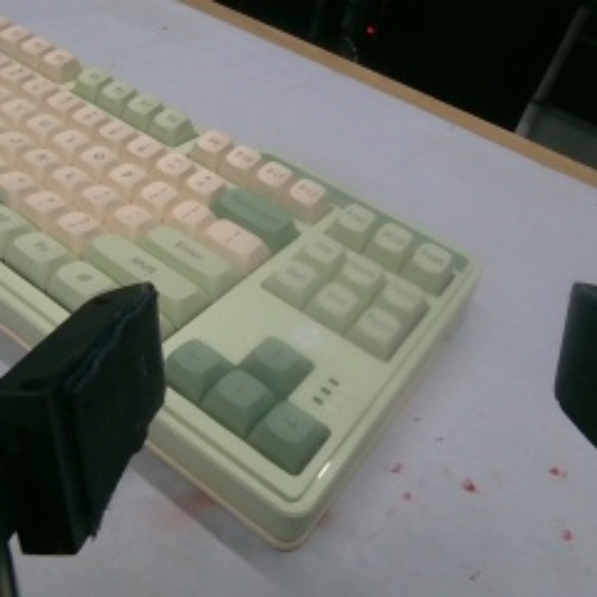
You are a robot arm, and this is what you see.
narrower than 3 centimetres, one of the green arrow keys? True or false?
true
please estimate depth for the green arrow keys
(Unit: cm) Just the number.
17
